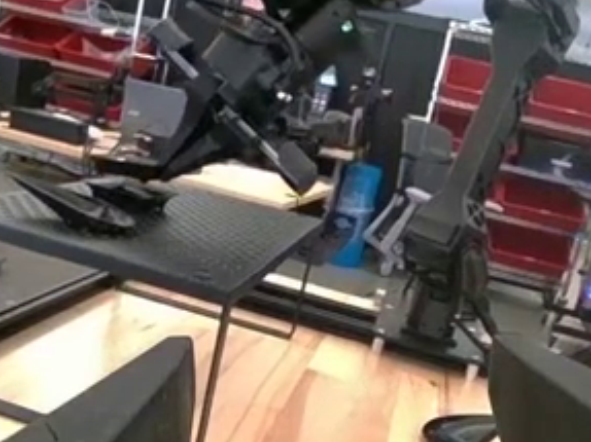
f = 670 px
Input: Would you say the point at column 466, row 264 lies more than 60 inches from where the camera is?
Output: nope
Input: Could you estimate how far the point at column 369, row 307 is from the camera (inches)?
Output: 33
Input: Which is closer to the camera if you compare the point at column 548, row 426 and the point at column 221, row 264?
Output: point at column 548, row 426
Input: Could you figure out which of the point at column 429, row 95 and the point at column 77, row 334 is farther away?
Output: point at column 429, row 95
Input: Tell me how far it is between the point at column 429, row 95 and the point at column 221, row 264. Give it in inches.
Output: 148
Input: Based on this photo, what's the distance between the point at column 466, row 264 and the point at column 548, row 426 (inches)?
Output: 26
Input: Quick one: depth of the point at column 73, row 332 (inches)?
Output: 25
